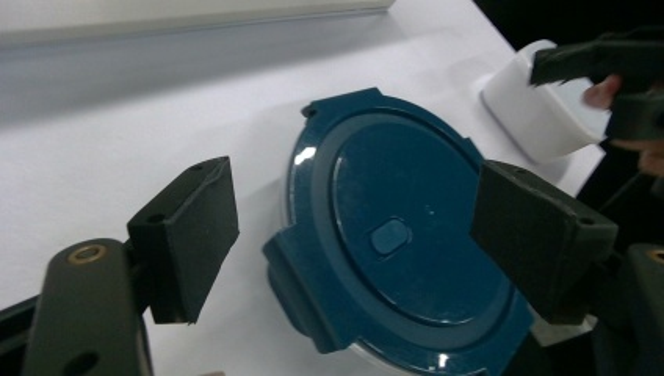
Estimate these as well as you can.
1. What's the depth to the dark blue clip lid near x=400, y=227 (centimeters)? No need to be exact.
15
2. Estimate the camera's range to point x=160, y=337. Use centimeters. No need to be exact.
15
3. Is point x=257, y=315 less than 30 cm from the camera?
yes
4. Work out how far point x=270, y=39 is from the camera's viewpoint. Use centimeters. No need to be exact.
27
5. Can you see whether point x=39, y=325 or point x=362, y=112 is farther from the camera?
point x=362, y=112
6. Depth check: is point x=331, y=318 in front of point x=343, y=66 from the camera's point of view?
yes
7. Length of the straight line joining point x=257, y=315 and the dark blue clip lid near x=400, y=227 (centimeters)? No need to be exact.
9
